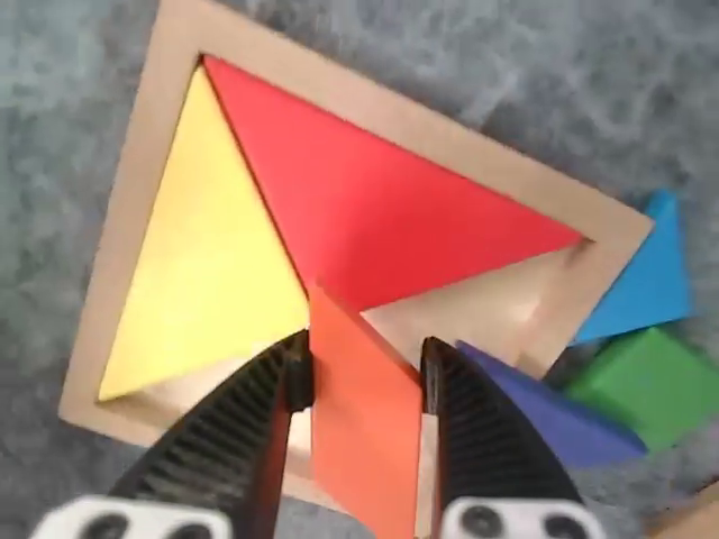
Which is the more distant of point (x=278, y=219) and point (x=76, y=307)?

point (x=76, y=307)

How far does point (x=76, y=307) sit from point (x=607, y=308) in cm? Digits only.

14.8

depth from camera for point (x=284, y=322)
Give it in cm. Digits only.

13.4

